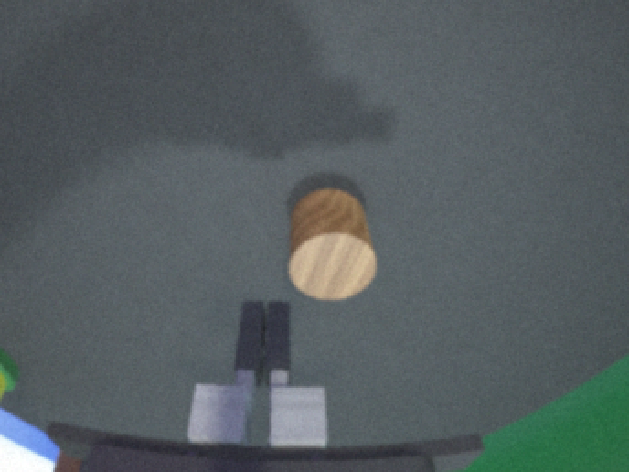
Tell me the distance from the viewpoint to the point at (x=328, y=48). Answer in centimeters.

17.9 centimeters

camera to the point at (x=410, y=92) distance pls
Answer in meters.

0.194 meters

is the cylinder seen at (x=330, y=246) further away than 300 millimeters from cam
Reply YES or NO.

NO

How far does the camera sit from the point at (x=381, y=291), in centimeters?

27.8 centimeters

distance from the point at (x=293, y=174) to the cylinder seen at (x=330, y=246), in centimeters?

5.1 centimeters

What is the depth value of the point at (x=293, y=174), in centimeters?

22.1 centimeters

